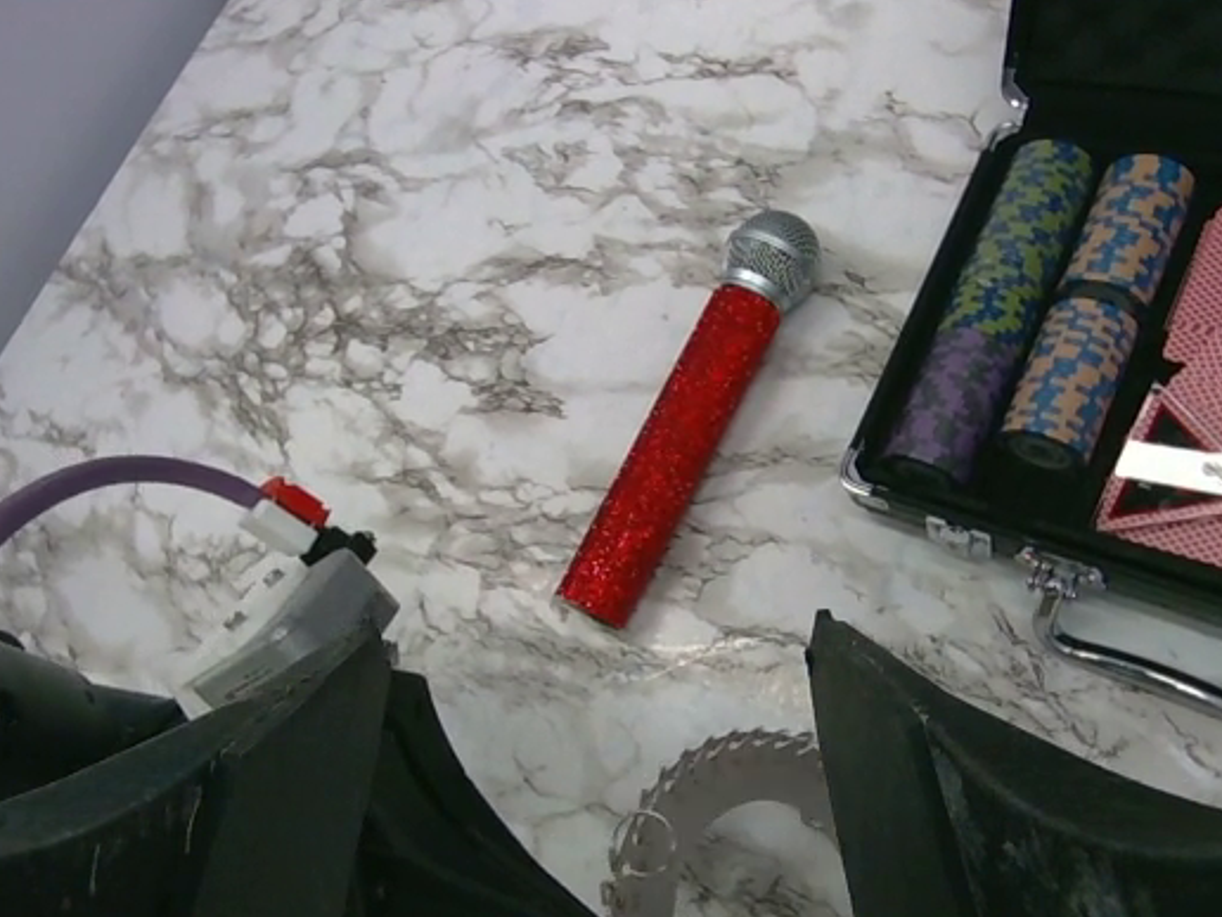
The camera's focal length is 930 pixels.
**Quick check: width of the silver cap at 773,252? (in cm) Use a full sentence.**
The width of the silver cap at 773,252 is 4.9 cm.

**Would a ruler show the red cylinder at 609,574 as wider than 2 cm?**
Yes.

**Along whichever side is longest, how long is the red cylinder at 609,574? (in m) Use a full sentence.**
The object referred to as the red cylinder at 609,574 is roughly 0.181 m long.

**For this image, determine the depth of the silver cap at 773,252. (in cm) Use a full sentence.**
The depth of the silver cap at 773,252 is 46.9 cm.

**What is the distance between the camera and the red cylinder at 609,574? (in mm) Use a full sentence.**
The depth of the red cylinder at 609,574 is 456 mm.

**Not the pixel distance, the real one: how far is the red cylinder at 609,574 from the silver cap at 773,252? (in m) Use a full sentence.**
Taking depth into account, the red cylinder at 609,574 and the silver cap at 773,252 are 0.182 m apart.

